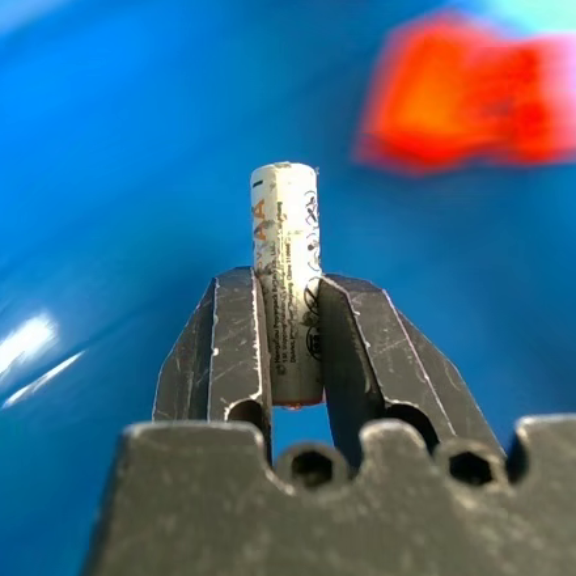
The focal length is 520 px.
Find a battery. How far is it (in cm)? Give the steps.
Pixel: (286, 244)
Opposite edges: (282, 162), (295, 404)
Apparent span = √((295 - 282)² + (404 - 162)²) = 242 px
True span ≈ 4.7 cm
Depth = focal length · true span / apparent span = 520 · 4.7 / 242 = 10.1 cm
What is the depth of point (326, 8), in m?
0.14
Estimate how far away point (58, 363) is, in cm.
12.2
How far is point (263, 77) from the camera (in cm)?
14.1
